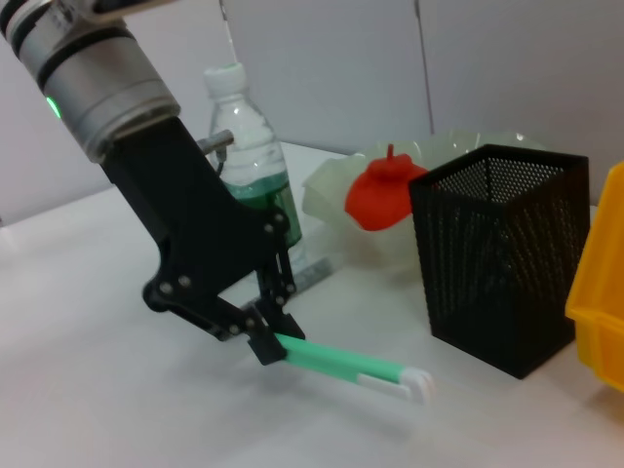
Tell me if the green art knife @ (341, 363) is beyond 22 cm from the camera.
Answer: yes
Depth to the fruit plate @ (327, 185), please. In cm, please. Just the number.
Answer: 55.6
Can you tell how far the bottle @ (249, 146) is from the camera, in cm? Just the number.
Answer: 45.3
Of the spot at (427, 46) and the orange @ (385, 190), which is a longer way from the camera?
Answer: spot at (427, 46)
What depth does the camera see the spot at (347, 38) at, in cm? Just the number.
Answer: 70.7
